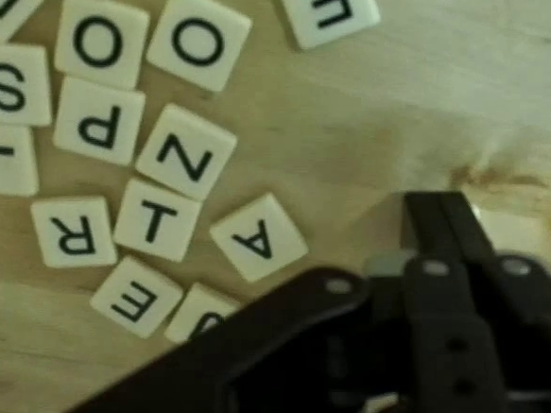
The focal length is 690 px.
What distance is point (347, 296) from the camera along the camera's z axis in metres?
0.117

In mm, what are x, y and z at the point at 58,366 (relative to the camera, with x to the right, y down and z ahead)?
(-62, 45, 204)

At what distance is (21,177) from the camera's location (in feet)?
0.564

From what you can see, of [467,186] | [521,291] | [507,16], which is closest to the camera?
[521,291]

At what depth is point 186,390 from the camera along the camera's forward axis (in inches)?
3.78

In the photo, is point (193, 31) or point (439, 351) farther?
point (193, 31)

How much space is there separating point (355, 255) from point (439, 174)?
0.031 meters

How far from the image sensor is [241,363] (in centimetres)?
10.1

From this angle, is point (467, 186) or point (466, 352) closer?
point (466, 352)

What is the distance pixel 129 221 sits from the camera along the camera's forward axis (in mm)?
175

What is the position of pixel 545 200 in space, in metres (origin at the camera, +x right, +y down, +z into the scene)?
(0.067, -0.001, 0.170)

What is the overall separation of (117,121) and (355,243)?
0.067 m

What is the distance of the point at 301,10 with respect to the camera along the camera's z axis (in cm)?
14.9

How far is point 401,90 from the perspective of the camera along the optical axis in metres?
0.159

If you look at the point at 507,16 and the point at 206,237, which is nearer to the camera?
the point at 507,16

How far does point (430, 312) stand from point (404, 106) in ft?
0.221

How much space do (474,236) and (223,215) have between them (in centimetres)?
6.5

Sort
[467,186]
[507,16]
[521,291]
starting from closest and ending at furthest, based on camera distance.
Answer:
1. [521,291]
2. [507,16]
3. [467,186]

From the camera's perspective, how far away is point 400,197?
17.2 cm

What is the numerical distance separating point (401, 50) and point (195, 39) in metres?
0.046

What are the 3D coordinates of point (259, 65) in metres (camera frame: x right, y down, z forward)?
(-0.004, -0.033, 0.159)

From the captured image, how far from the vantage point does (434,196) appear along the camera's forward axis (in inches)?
6.38
